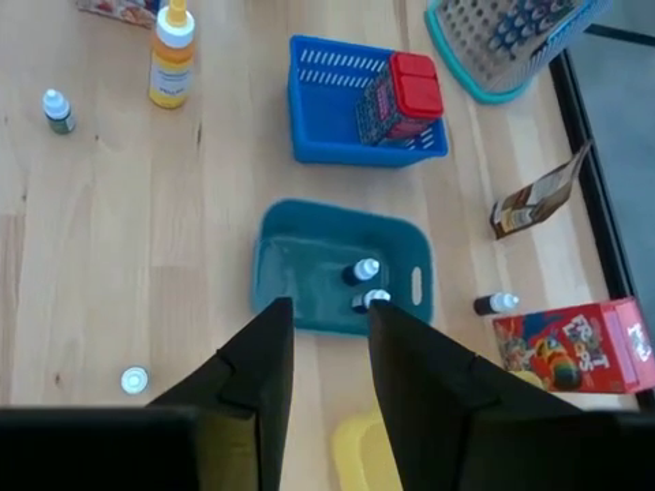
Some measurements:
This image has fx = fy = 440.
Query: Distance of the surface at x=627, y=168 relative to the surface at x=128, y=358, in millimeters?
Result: About 2332 mm.
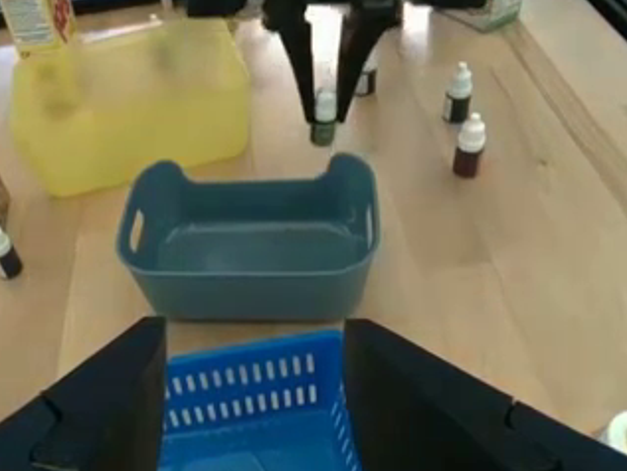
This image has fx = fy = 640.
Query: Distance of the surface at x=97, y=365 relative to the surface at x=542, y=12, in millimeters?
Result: About 657 mm.
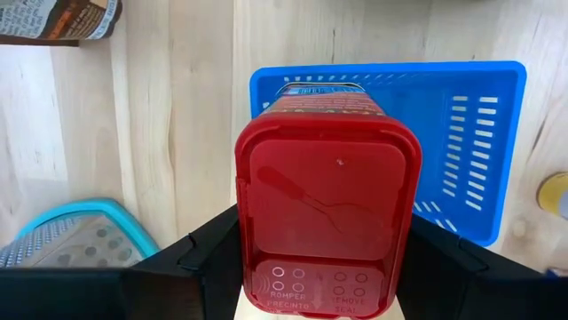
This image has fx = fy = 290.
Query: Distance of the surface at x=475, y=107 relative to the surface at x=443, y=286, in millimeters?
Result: About 164 mm.
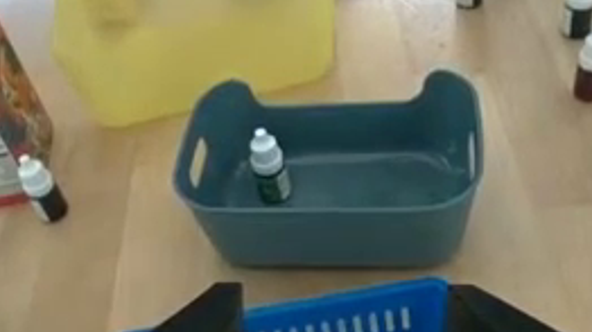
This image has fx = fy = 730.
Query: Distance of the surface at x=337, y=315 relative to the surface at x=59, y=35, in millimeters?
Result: About 281 mm.
